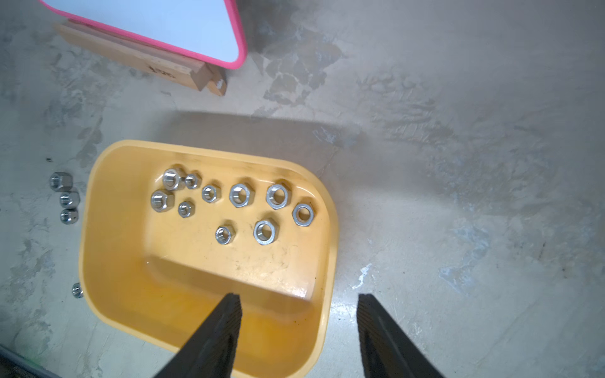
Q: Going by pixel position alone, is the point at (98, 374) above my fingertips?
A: No.
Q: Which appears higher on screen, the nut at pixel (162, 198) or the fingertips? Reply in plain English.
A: In the image, the nut at pixel (162, 198) appears higher than the fingertips.
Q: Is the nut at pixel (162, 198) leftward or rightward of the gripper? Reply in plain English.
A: The side of the gripper that the nut at pixel (162, 198) is on is the left.
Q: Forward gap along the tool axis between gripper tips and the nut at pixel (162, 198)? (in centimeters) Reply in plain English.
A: To be level with the nut at pixel (162, 198), the gripper must still advance 16.5 centimeters.
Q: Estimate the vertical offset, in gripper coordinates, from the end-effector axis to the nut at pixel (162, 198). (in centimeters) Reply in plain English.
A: The TCP, moving up or down in the gripper frame to center on the nut at pixel (162, 198), needs to go 4.1 centimeters down.
